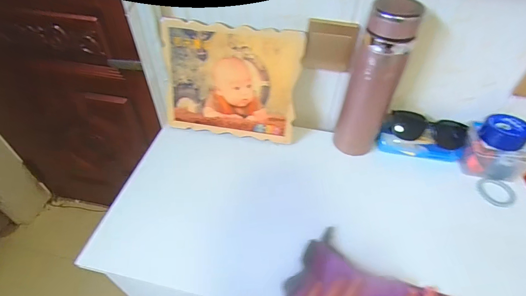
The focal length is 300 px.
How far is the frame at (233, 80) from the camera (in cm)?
57.8
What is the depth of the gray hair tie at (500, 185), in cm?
54.7
